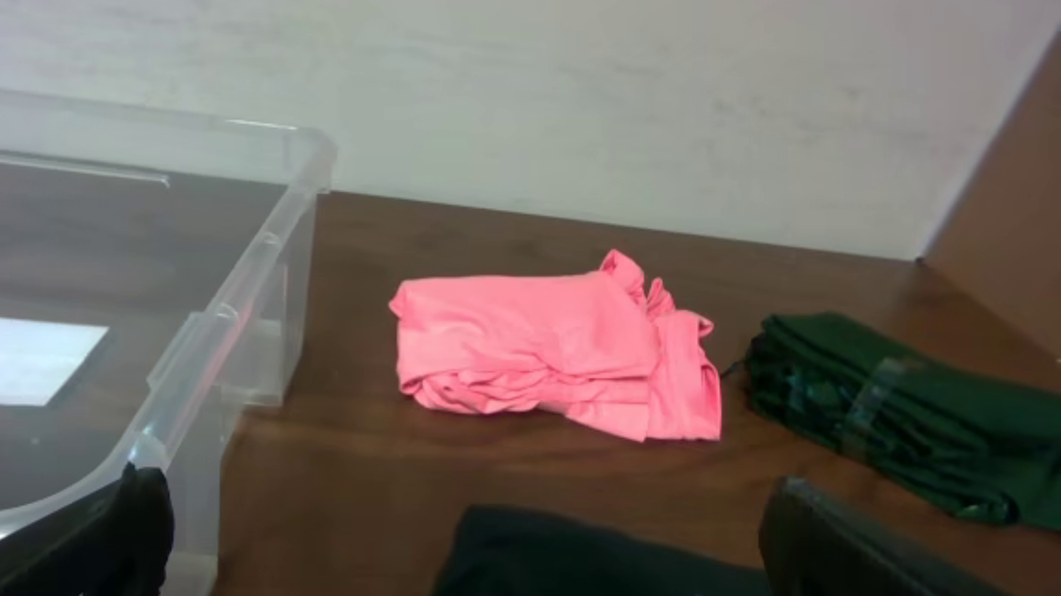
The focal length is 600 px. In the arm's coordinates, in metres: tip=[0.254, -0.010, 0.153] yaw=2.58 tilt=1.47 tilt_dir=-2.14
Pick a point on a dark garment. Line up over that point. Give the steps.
Dark garment: pixel (547, 574)
Going straight down, the gripper lands: below the picture
Offset right in the picture ≈ 0.047 m
Offset up in the picture ≈ 0.093 m
Picture right, in the arm's axes = (cos(yaw), sin(yaw)) = (cos(2.58), sin(2.58)) = (-0.846, 0.533)
Picture up, in the arm's axes = (-sin(yaw), cos(yaw)) = (-0.533, -0.846)
Move = offset right * picture right + offset up * picture up = 0.047 * (-0.846, 0.533) + 0.093 * (-0.533, -0.846) = (-0.089, -0.054) m
Target = tip + move = (0.254, -0.010) + (-0.089, -0.054) = (0.165, -0.064) m
Length of the move = sqrt((-0.089)^2 + (-0.054)^2) = 0.104 m
Lined up to begin with (within 0.02 m)? 0.104 >= 0.02, so no
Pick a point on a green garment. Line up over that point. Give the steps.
Green garment: pixel (956, 430)
Going straight down, the gripper lands: below the picture
Offset right in the picture ≈ 0.285 m
Offset up in the picture ≈ 0.185 m
Picture right, in the arm's axes = (cos(yaw), sin(yaw)) = (cos(2.58), sin(2.58)) = (-0.846, 0.533)
Picture up, in the arm's axes = (-sin(yaw), cos(yaw)) = (-0.533, -0.846)
Move = offset right * picture right + offset up * picture up = 0.285 * (-0.846, 0.533) + 0.185 * (-0.533, -0.846) = (-0.340, -0.005) m
Target = tip + move = (0.254, -0.010) + (-0.340, -0.005) = (-0.086, -0.015) m
Length of the move = sqrt((-0.340)^2 + (-0.005)^2) = 0.340 m
Lined up to begin with (within 0.02 m)? 0.340 >= 0.02, so no
